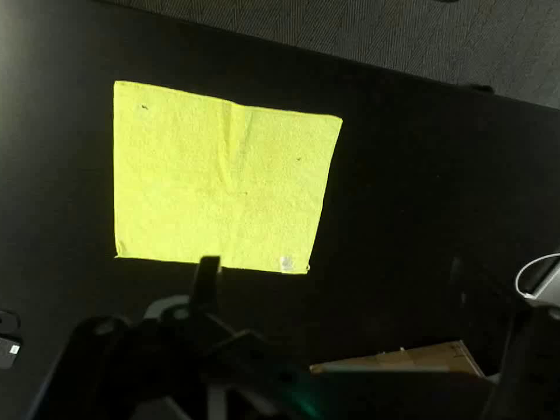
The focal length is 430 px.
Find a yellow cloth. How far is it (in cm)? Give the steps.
Pixel: (221, 162)
Endpoints: (114, 167), (322, 202)
Size in the image = √((322 − 114)² + (202 − 167)²) = 211 px
Real size ≈ 36.6 cm
Depth = focal length × real size / size in the image = 430 × 36.6 / 211 = 74.6 cm
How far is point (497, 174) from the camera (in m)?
0.78
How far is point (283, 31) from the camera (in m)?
1.39
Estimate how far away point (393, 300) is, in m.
0.92
